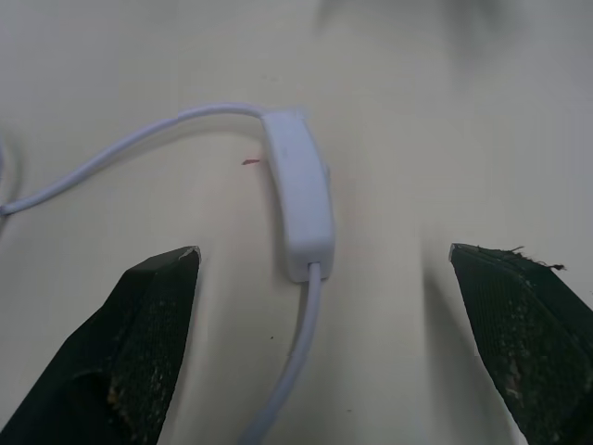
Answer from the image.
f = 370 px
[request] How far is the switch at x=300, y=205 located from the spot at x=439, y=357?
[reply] 5.9 cm
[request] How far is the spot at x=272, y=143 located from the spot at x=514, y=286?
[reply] 7.9 cm
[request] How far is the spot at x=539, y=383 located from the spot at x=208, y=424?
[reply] 7.7 cm
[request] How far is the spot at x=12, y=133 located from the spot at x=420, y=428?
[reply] 19.5 cm
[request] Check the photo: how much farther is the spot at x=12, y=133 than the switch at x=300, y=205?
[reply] 5.6 cm
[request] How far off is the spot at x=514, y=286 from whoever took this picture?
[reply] 7.3 cm
